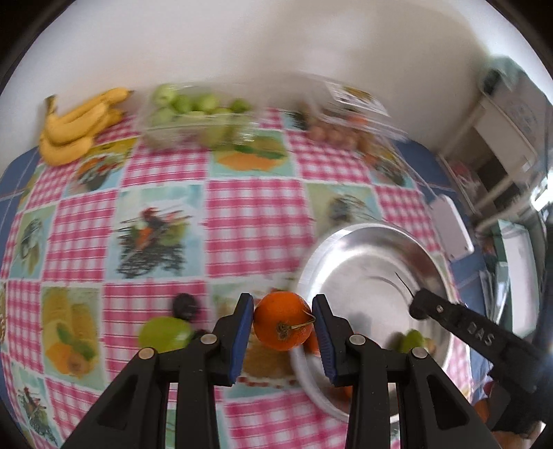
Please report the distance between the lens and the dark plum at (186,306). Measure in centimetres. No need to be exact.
16 centimeters.

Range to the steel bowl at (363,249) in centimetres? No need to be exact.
24 centimeters.

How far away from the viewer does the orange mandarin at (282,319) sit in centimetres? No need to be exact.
11 centimeters.

